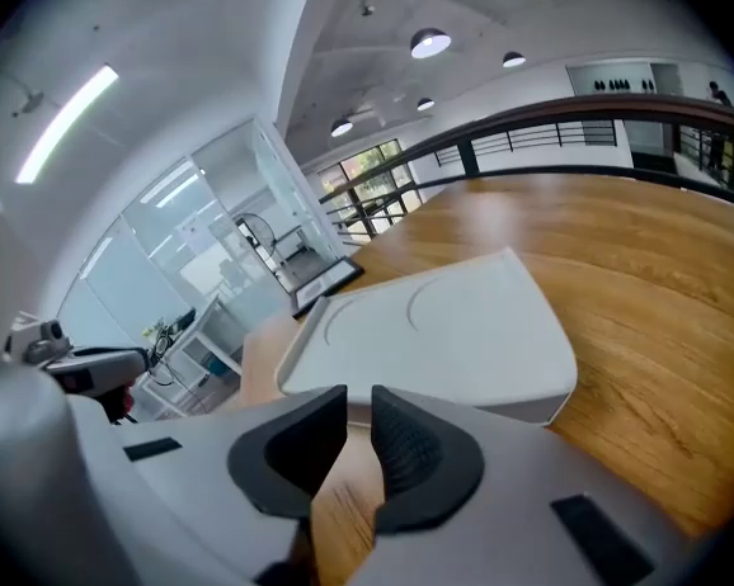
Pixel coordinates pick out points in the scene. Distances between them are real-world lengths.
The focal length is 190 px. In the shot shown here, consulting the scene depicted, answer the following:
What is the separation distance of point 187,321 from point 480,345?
2.196 m

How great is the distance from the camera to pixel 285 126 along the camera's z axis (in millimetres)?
1876

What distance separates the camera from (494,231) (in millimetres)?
339

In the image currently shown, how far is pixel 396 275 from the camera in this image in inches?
14.83

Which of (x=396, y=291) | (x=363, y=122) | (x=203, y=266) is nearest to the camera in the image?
(x=396, y=291)

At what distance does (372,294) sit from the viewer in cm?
22.7

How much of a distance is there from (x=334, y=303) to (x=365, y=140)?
6044 mm

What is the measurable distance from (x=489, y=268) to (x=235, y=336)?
278.6 centimetres

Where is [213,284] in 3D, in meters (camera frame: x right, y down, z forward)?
(-1.824, -0.105, 1.909)

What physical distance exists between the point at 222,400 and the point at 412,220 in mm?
2414

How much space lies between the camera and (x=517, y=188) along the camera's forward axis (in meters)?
0.447

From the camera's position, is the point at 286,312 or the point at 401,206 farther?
the point at 401,206

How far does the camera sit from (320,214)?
2.290m

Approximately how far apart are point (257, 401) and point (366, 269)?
1.192 feet

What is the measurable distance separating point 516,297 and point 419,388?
100mm

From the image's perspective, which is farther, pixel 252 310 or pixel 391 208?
pixel 391 208

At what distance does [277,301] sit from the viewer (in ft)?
7.816

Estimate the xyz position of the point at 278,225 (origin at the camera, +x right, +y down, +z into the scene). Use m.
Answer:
(-2.155, -1.677, 4.288)

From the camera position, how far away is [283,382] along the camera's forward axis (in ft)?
0.597

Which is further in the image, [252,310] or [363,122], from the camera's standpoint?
[363,122]

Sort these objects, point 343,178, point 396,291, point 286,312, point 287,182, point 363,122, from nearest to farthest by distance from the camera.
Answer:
1. point 396,291
2. point 286,312
3. point 287,182
4. point 363,122
5. point 343,178

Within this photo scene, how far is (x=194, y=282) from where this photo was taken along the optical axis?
5.848 ft

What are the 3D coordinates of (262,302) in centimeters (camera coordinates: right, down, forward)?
(-135.5, 12.0, 227.7)
